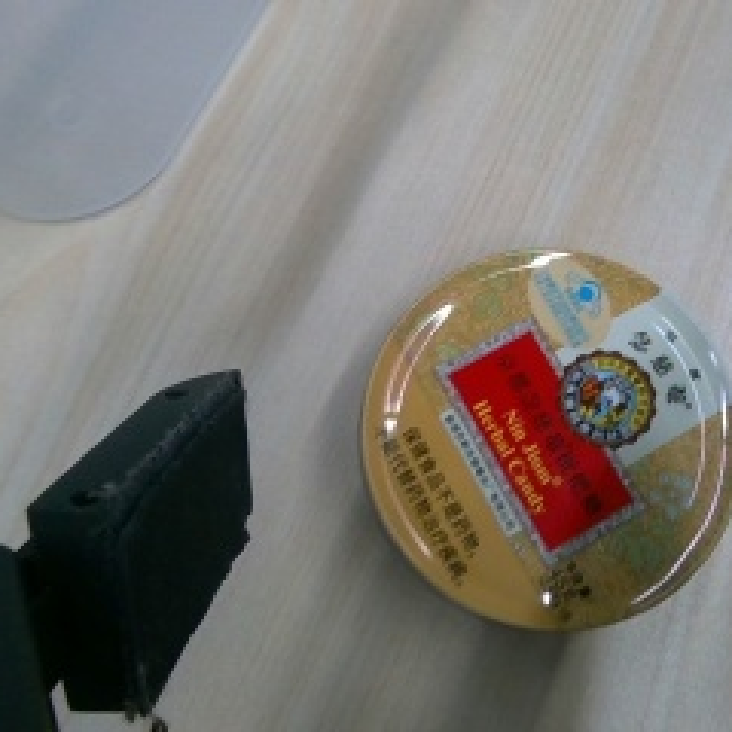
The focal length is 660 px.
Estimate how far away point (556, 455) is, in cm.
12.0
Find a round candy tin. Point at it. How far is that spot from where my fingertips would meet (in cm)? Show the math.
Where the fingertips would meet: at (505, 410), depth ~ 11.4 cm
Round candy tin: at (553, 413), depth ~ 12.2 cm
Ahead = object depth - fingertip depth = 12.2 - 11.4 = 0.8 cm
Right of the fingertips ~ 1.0 cm
Down from the fingertips ~ 0.1 cm
Total distance = sqrt(ahead**2 + right**2 + down**2) = sqrt(0.8**2 + 1.0**2 + 0.1**2) = 1.3 cm
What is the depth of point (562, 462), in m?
0.120
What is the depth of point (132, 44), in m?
0.164
